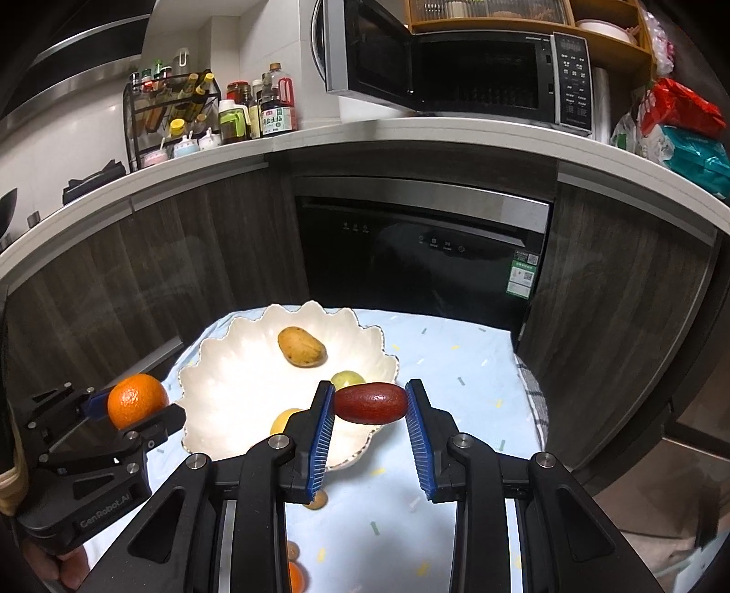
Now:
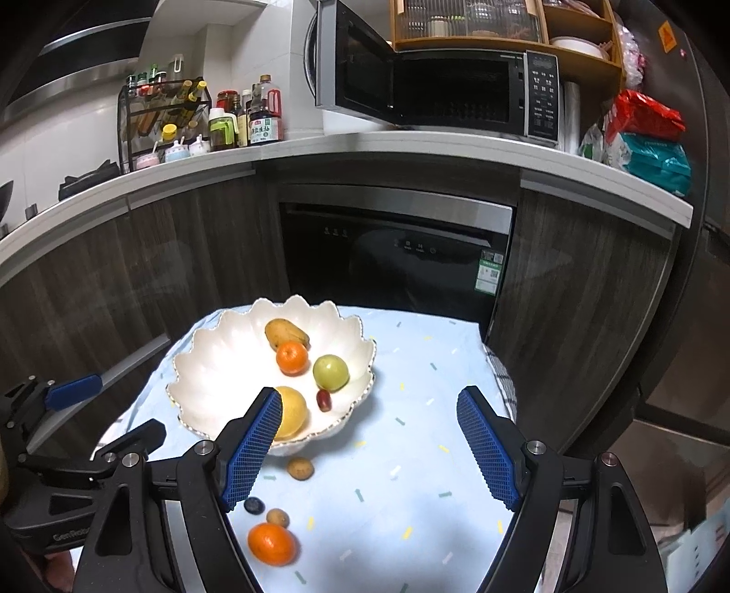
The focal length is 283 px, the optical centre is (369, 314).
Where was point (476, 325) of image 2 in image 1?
[507, 333]
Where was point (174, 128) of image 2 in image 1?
[182, 123]
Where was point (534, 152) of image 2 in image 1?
[570, 141]
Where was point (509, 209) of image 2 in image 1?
[545, 205]
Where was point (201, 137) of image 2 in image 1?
[211, 130]
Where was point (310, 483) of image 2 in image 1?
[322, 513]
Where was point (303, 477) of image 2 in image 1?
[315, 506]
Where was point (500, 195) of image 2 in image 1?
[534, 189]
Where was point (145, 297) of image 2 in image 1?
[154, 300]
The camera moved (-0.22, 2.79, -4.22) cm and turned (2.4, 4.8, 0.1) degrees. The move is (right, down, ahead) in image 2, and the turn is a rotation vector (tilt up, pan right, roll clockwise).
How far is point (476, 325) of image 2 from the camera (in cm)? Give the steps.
In image 1: (507, 333)
Lens distortion: too large to triangulate
Estimated depth ≈ 47.1 cm
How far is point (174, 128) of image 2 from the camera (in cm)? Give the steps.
In image 1: (182, 123)
Lens distortion: too large to triangulate
Estimated depth ≈ 58.9 cm
